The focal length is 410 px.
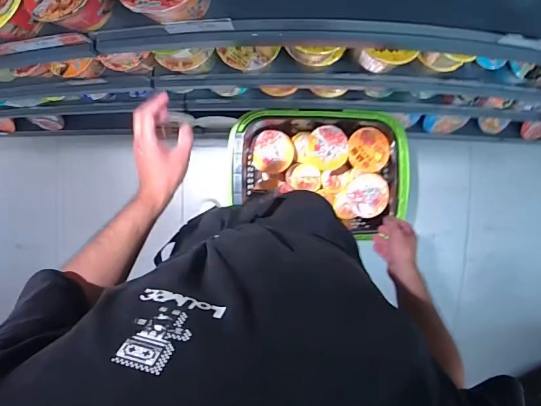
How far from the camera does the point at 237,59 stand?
77.2cm

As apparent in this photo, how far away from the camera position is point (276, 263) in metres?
0.391

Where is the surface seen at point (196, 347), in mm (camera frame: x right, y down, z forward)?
(-46, 97, 256)

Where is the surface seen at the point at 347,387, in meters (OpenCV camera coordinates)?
(0.056, 0.121, 0.246)

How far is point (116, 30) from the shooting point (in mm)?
597

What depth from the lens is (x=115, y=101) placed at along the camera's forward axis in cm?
119.9

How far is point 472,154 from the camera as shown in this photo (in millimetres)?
1543

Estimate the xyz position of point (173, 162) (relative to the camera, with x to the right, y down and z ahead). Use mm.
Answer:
(-139, -58, 568)

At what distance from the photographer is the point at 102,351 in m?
0.242

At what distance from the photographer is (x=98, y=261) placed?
0.494 meters

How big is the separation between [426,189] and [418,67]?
2.906 feet

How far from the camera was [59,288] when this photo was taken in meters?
0.390

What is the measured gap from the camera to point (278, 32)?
0.574m
